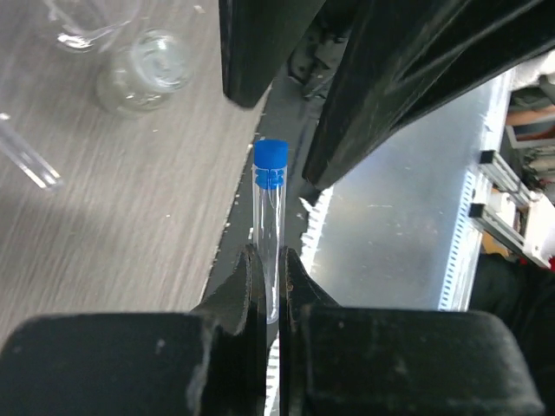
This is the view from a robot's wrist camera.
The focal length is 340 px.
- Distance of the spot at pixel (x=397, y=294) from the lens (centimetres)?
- 53.1 cm.
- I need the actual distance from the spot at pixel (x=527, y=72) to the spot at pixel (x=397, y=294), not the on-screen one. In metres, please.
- 1.413 m.
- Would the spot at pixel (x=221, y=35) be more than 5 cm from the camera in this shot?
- Yes.
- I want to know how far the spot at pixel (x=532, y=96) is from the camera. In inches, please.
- 64.1 in.
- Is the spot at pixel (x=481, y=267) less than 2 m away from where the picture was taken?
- Yes.
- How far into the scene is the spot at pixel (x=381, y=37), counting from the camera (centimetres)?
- 6.4 cm.
